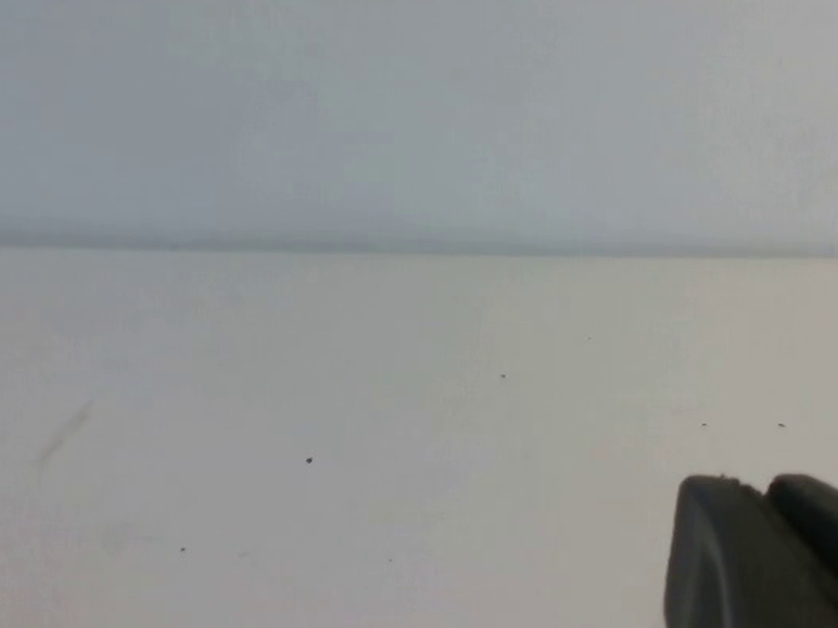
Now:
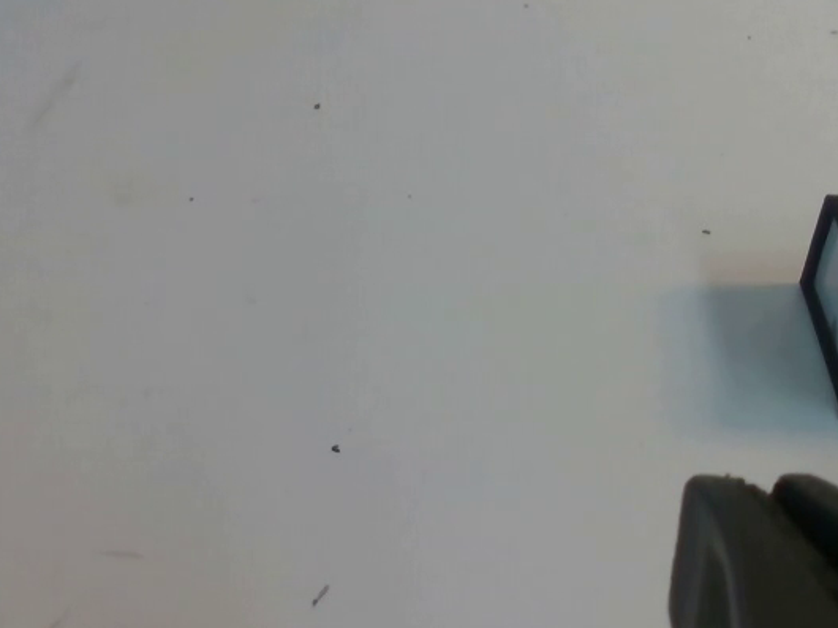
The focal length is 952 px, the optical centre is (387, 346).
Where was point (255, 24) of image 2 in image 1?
[252, 384]
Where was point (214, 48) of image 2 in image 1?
[213, 404]
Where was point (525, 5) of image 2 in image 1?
[497, 383]
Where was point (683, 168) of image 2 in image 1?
[641, 558]
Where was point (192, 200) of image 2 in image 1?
[176, 559]
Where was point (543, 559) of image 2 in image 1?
out of view
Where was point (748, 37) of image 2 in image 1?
[697, 430]
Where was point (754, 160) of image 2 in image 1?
hidden
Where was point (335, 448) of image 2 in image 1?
out of view
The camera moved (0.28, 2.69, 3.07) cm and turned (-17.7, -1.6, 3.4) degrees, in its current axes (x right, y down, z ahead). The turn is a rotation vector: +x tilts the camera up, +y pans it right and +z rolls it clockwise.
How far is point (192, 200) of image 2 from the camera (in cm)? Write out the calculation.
In image 1: (176, 559)
Lens distortion: small
Corrected for the turn = (176, 559) rotated by (17.7, 1.6, -3.4) degrees = (212, 272)
Disparity in y = 272 - 200 = 72 px
Pixels from centre = 272 - 346 = -74 px
Depth = (focal length · move down - pixels from centre · move ahead) / disparity = (952 · 2.69 - (-74) · 3.07) / 72 = (2560.88 - (-227.18)) / 72 = 2788.06 / 72 = 38.7 cm
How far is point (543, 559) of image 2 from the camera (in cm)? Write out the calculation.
In image 1: out of view, so can't triangulate
Estimated depth ≈ 26.1 cm
